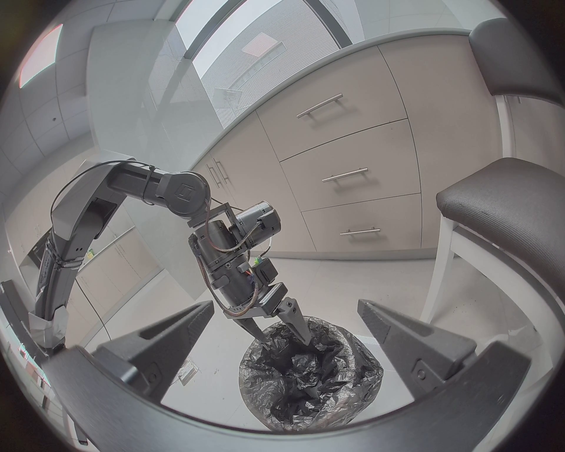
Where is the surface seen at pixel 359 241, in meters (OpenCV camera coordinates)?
(0.313, 0.062, 0.577)

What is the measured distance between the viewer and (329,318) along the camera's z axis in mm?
512

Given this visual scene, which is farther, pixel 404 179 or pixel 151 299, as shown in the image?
pixel 151 299

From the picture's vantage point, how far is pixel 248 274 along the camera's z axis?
179 millimetres

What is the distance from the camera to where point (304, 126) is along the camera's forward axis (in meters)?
0.44

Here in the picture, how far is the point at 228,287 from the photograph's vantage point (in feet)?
0.55

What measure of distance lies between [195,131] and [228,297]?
138.7 centimetres

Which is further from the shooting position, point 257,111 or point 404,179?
point 257,111

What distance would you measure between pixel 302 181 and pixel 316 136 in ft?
0.57

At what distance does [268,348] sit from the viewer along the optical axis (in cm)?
28.8

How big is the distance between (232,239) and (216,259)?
1.28 inches

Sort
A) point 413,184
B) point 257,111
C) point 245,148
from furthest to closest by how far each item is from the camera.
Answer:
1. point 245,148
2. point 257,111
3. point 413,184

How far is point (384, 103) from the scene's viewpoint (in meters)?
0.29

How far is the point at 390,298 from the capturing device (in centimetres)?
45.9

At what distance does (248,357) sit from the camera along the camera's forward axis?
0.866 feet

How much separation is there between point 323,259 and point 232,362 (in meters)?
0.67

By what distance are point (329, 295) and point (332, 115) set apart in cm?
66.8

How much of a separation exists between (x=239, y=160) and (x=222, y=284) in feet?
2.04

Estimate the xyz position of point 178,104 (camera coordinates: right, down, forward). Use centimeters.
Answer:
(-85.8, -99.8, 88.4)

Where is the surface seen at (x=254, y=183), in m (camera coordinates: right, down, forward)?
(-0.130, -0.199, 0.682)

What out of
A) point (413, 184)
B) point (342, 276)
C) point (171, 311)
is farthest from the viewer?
point (171, 311)

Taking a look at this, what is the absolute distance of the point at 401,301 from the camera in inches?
16.76

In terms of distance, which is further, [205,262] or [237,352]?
[237,352]
